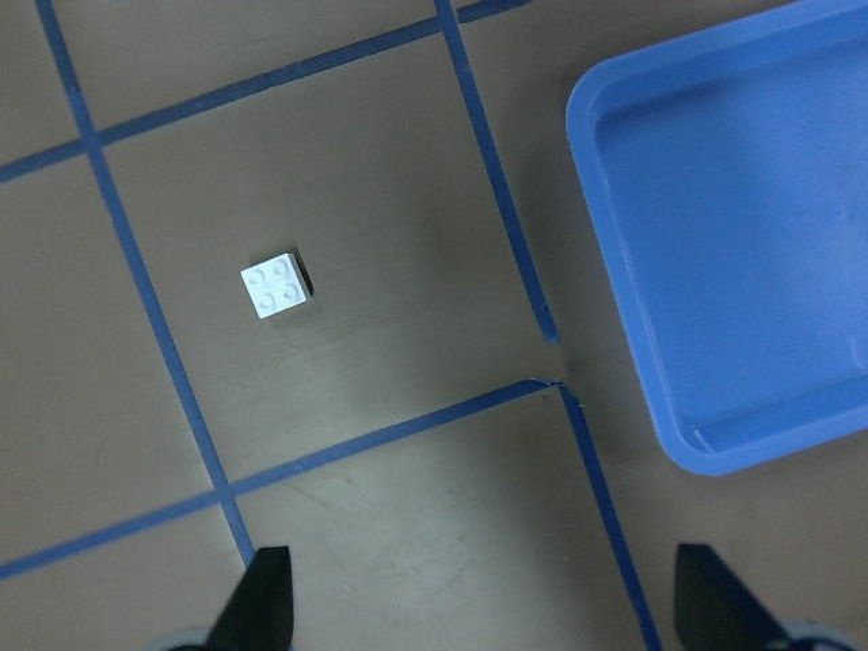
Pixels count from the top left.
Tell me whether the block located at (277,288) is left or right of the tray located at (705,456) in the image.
Left.
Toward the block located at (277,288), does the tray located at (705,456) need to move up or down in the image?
Up.
